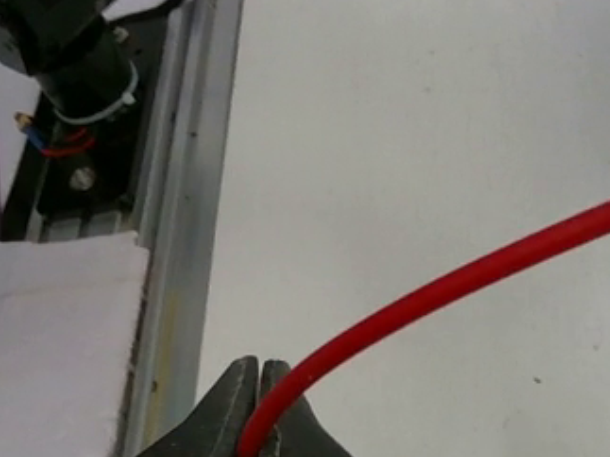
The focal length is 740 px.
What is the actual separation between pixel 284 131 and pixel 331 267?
118 mm

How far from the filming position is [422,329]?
0.37 meters

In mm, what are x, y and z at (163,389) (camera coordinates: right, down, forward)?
(-77, 88, 394)

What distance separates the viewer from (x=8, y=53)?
0.47 meters

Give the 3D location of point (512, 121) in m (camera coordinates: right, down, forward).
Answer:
(0.121, -0.062, 0.442)

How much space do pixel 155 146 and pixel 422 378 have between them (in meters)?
0.26

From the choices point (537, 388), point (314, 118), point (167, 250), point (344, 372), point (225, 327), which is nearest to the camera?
point (537, 388)

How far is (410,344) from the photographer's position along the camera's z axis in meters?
0.37

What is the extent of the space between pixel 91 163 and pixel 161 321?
146mm

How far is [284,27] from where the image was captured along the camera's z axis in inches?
21.94

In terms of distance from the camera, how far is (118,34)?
59.0 cm

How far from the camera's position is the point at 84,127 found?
20.63 inches

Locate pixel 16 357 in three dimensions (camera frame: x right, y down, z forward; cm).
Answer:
(-17.2, 7.7, 43.1)

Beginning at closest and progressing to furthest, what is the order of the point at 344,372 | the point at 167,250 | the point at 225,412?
the point at 225,412
the point at 344,372
the point at 167,250

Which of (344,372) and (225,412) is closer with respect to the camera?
(225,412)

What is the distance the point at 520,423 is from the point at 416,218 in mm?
133

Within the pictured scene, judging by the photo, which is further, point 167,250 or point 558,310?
point 167,250

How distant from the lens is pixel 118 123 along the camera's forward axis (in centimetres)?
52.8

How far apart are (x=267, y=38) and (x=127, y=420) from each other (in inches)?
11.84

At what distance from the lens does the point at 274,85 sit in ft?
1.70

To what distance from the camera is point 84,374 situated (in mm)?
411

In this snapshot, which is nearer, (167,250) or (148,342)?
(148,342)

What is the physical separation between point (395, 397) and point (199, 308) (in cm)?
13.0
